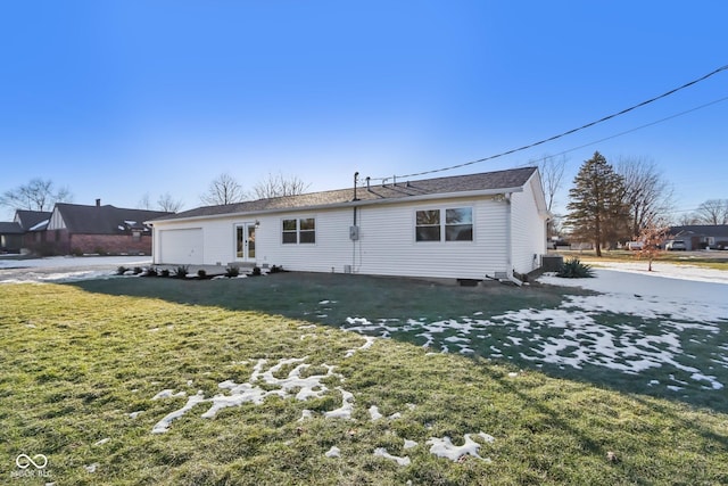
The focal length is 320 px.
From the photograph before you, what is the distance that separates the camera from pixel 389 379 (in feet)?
10.5

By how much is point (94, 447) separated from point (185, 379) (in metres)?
1.07

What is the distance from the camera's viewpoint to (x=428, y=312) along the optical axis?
6.18 metres

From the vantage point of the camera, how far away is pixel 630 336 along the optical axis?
4.79 meters

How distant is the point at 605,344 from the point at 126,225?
1690 inches

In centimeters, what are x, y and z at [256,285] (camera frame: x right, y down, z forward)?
(-329, 129, 995)

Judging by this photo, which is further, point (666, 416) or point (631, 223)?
point (631, 223)

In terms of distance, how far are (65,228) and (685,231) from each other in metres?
83.6

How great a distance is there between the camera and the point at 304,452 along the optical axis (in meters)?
2.08

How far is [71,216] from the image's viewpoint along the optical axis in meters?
32.5

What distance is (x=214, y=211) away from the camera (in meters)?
17.7

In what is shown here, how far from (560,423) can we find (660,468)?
567mm

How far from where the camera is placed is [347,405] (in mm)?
2693

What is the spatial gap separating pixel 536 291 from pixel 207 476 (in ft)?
28.8

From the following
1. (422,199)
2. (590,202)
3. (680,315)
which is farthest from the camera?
(590,202)

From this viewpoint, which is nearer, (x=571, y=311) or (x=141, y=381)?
(x=141, y=381)

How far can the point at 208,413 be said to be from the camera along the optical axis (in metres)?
2.56

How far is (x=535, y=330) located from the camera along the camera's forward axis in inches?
198

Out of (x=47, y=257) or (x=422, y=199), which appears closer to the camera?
(x=422, y=199)

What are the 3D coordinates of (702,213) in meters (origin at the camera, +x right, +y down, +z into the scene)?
(69.36, -6.06, 66.56)

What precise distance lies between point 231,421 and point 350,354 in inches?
66.6

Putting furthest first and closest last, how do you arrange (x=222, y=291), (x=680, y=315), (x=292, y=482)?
(x=222, y=291), (x=680, y=315), (x=292, y=482)

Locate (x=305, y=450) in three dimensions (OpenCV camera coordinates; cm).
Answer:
(-38, 134, 210)
